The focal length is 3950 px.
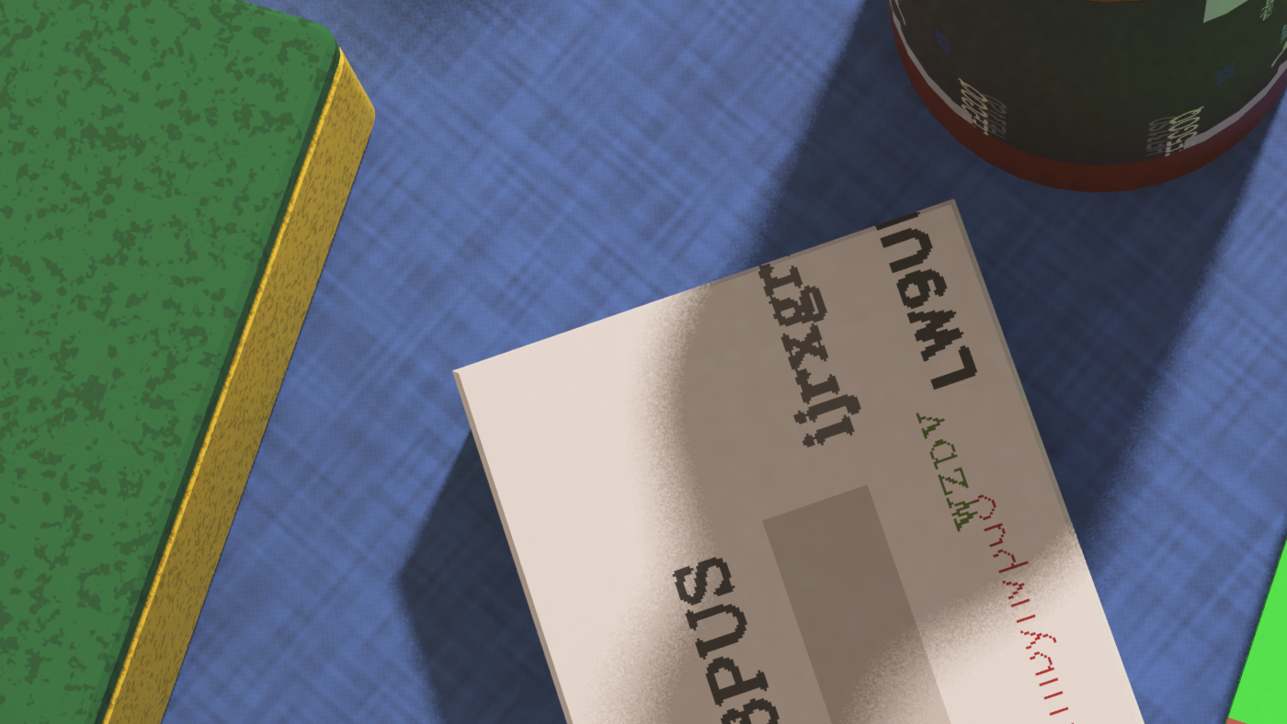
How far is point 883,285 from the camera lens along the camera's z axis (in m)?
0.528

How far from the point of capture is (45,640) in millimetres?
520

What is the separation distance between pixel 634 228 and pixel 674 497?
5.3cm

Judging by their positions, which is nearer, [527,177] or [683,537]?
[683,537]

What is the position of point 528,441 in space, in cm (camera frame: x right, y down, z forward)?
(-1.5, 1.1, 52.8)

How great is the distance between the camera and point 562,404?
0.529 m

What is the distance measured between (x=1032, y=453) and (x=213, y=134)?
0.387 feet

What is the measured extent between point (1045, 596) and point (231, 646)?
0.117 m

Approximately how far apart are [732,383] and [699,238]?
0.132ft

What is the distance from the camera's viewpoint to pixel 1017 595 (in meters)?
0.518

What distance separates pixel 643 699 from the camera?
0.519m

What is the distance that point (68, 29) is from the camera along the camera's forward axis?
1.764 ft

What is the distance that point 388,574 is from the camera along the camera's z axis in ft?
1.822

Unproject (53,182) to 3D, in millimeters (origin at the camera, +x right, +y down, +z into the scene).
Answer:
(-80, -24, 533)

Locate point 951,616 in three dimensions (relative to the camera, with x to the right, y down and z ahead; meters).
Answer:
(0.040, 0.033, 0.518)

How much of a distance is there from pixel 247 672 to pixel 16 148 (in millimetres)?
81

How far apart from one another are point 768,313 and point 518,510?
42 millimetres

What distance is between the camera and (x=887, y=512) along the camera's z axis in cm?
52.2

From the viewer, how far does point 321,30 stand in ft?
1.753

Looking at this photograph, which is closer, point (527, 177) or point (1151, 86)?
point (1151, 86)
